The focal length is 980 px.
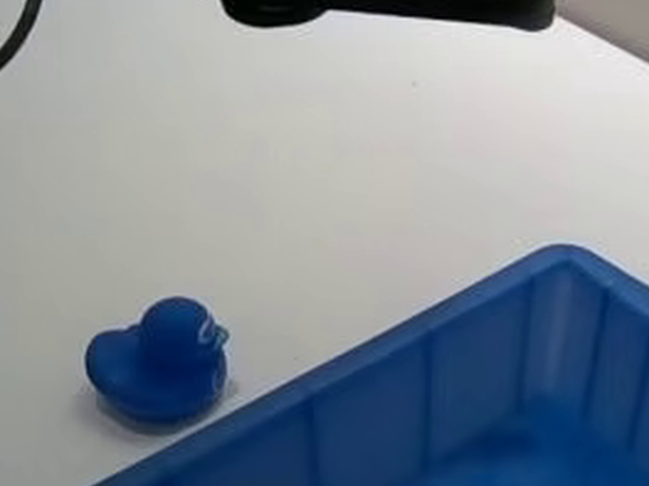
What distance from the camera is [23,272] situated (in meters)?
0.469

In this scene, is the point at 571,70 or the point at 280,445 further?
the point at 571,70

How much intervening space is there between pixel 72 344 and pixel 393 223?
16.0 cm

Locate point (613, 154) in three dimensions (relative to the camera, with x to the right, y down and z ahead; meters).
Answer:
(0.161, -0.050, 0.527)

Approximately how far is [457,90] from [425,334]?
0.982 feet

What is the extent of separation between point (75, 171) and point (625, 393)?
31.9cm

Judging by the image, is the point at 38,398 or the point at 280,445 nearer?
the point at 280,445

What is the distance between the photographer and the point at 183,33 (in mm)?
649

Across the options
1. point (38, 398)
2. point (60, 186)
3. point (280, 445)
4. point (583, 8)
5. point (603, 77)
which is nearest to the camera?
point (280, 445)

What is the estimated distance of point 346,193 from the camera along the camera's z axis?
20.09 inches

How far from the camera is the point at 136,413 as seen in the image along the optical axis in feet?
1.238

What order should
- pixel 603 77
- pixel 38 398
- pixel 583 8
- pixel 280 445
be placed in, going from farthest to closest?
pixel 583 8 → pixel 603 77 → pixel 38 398 → pixel 280 445

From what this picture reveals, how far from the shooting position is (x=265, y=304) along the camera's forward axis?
446 millimetres

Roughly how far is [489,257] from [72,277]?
19.2cm

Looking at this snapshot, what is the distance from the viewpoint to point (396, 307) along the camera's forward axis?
440mm

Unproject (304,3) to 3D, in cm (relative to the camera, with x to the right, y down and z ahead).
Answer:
(-0.3, -3.9, 16.1)

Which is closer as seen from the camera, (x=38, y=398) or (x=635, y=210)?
(x=38, y=398)

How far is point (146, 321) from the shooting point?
373 millimetres

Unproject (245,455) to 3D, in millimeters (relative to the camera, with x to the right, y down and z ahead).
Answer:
(-22, 63, 292)

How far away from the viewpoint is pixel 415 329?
1.039ft

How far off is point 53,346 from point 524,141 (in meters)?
0.270

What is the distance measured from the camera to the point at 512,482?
348mm

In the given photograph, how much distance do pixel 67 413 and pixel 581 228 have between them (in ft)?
0.829
